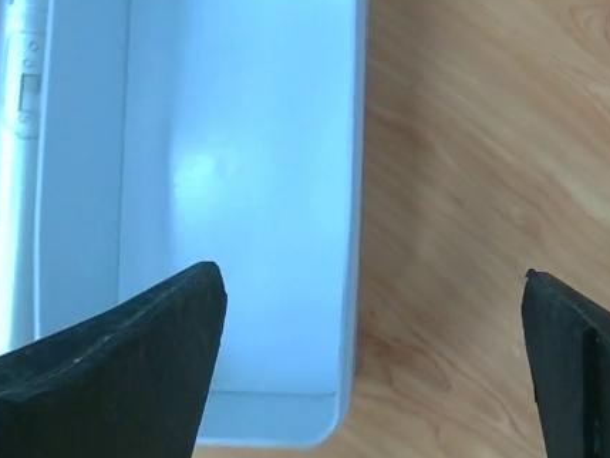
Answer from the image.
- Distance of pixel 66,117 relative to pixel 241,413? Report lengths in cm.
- ~12.1 centimetres
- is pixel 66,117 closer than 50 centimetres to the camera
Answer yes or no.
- Yes.
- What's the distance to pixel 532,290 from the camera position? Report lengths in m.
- Estimated at 0.128 metres.
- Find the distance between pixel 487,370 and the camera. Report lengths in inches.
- It's 9.7 inches away.
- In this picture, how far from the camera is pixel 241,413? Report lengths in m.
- About 0.233 metres.
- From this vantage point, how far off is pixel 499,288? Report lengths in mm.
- The camera is 246 millimetres from pixel 499,288.
